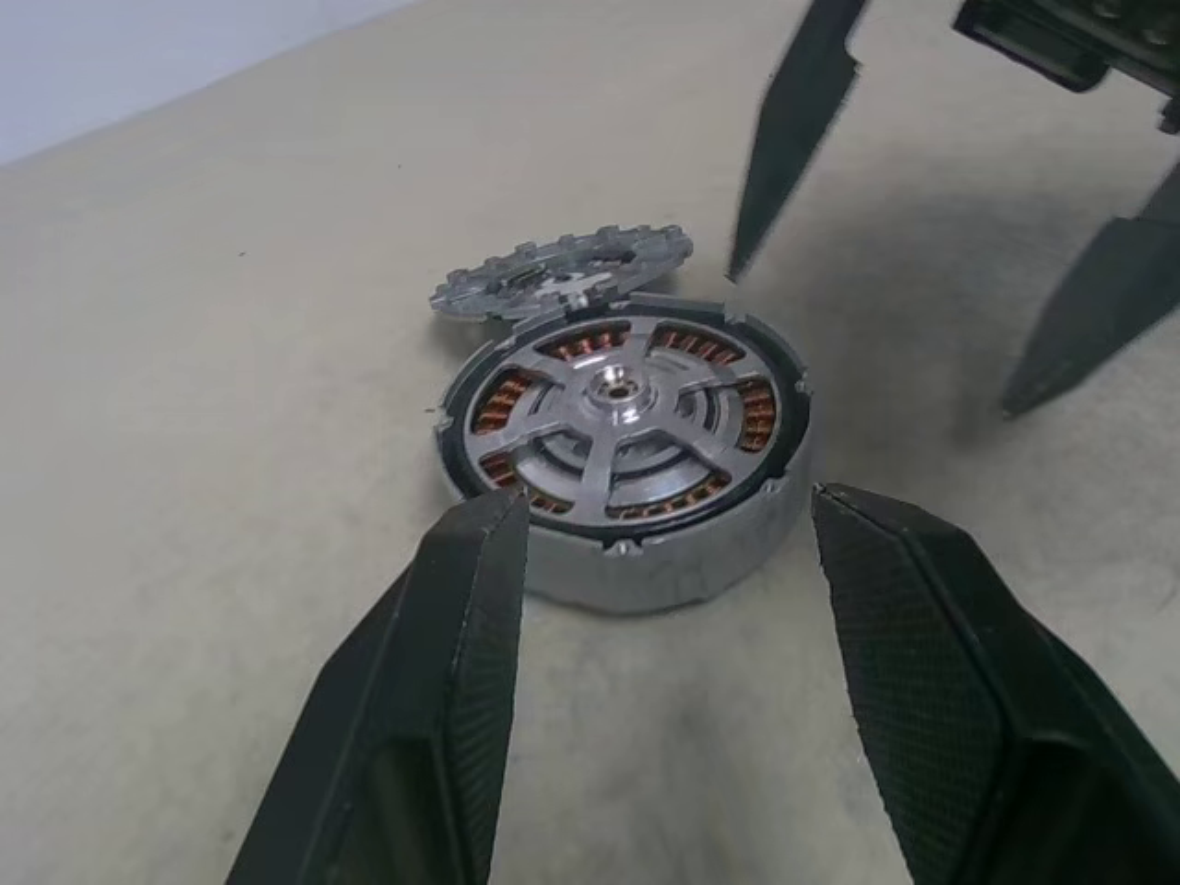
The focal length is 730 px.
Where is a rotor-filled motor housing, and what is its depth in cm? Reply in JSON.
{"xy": [618, 443], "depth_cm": 17.7}
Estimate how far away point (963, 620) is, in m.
0.066
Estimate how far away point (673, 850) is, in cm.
12.7
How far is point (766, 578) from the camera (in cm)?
17.0
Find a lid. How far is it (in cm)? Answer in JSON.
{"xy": [552, 273], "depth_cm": 25.1}
